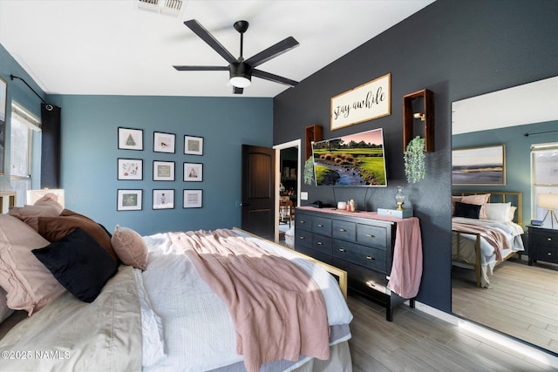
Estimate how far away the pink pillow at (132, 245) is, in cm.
171.1
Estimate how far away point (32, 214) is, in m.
1.54
